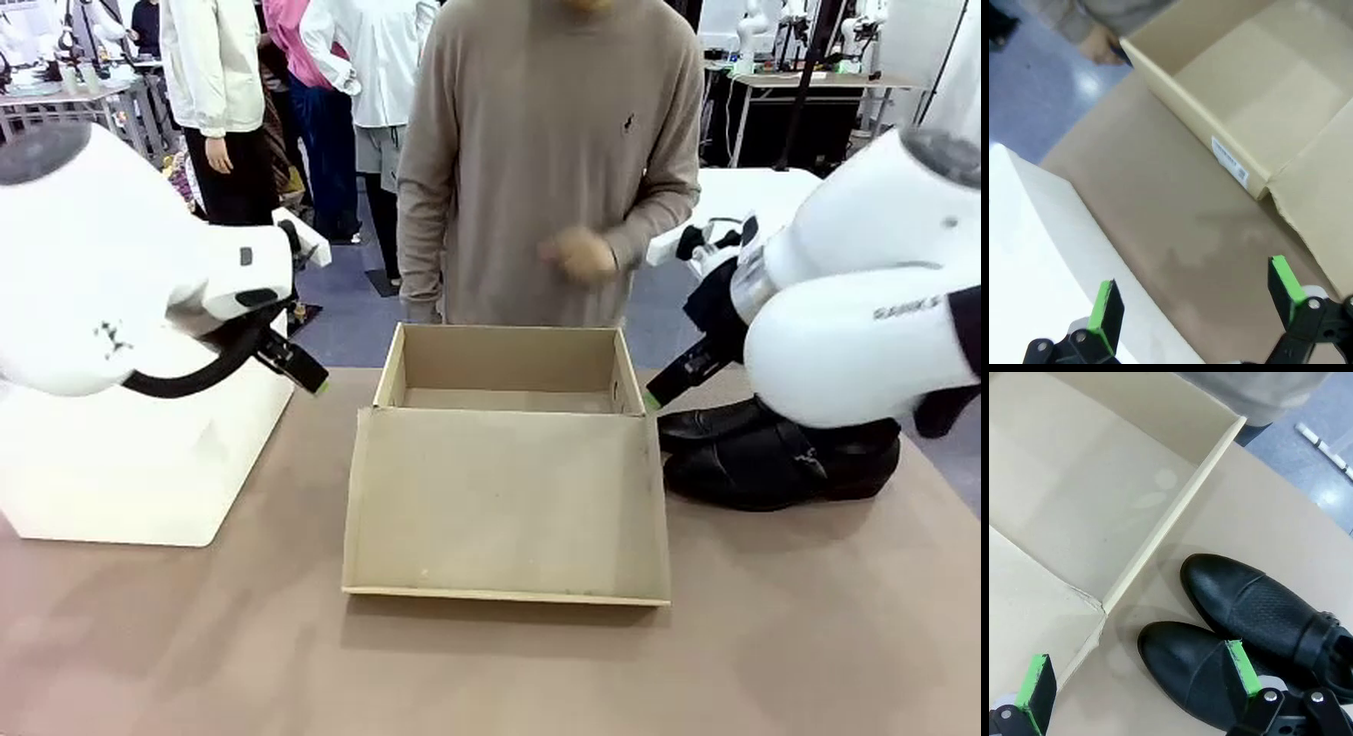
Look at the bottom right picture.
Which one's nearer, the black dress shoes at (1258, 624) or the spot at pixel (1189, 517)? I'd say the black dress shoes at (1258, 624).
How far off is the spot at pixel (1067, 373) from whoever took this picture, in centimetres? I'd estimate 34.0 centimetres.
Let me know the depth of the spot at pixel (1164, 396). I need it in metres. That's 0.293 metres.
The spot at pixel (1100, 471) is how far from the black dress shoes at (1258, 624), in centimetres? approx 24.1 centimetres
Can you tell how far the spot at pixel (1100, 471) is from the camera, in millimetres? I'd say 354 millimetres.
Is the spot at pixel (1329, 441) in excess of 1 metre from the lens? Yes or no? Yes.
